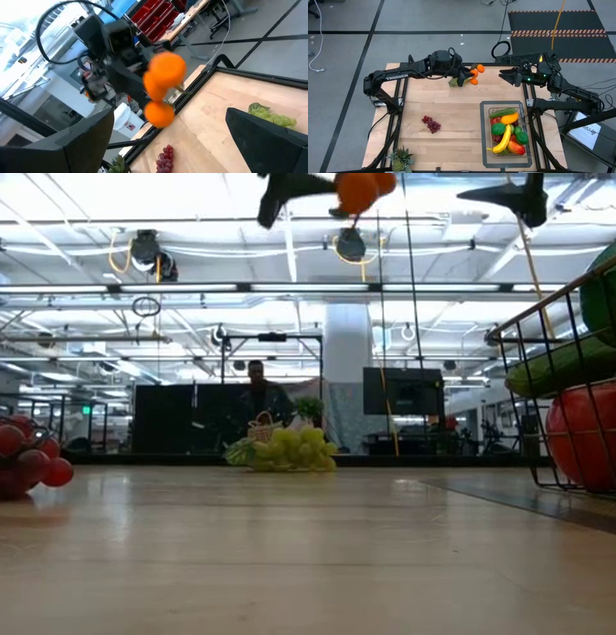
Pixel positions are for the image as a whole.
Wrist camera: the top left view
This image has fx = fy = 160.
> How far past the fingertips, in the pointing direction, is the green grapes @ (267,115)? Answer in inches.
9.5 inches
> For alignment with the green grapes @ (267,115), would you move the gripper left or right?
right
> Along the hand's up/down axis, how far is the green grapes @ (267,115) from the gripper's pointing line? Answer in inches.
down: 5.7 inches
